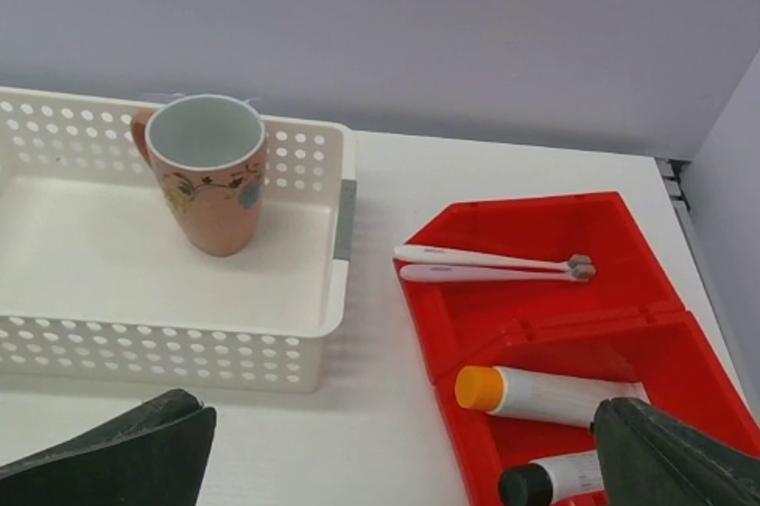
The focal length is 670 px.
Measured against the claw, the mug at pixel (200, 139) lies left.
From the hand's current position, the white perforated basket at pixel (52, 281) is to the left.
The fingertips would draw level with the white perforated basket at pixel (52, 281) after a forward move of 26.2 centimeters.
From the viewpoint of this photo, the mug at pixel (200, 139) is 48.6 centimeters away.
